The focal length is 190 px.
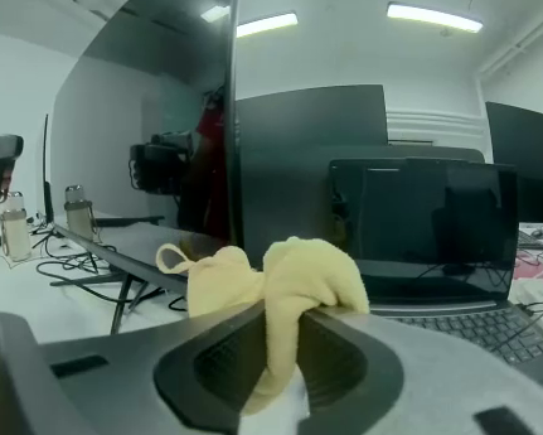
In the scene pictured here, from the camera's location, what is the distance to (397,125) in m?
2.498

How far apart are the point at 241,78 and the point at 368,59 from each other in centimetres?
235.7

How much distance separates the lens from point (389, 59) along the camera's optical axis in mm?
2198

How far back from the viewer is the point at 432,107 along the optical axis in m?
2.205

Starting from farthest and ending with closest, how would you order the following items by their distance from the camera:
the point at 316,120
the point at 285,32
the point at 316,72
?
the point at 316,72 > the point at 285,32 > the point at 316,120

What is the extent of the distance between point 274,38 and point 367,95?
3186mm

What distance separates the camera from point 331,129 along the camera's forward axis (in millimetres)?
457

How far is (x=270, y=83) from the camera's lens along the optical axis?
3.055m

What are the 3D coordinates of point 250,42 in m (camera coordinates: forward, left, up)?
(2.438, 0.389, 2.902)

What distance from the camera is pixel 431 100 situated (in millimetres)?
2178

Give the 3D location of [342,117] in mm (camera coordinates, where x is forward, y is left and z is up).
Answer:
(442, -185, 262)

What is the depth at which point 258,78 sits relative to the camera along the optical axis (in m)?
3.075

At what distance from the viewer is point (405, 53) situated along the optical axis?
6.660 feet

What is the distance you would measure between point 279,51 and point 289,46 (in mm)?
208

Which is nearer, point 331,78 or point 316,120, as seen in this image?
point 316,120

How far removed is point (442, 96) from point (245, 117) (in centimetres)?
367.8

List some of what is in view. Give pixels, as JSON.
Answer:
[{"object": "monitor", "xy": [168, 81]}]
